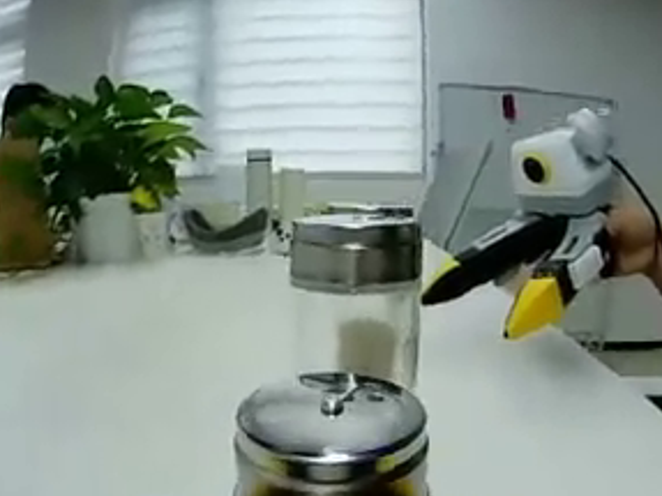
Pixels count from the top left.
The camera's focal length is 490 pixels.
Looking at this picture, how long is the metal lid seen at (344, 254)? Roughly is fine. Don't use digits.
Two inches.
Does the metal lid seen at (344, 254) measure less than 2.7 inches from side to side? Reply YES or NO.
YES.
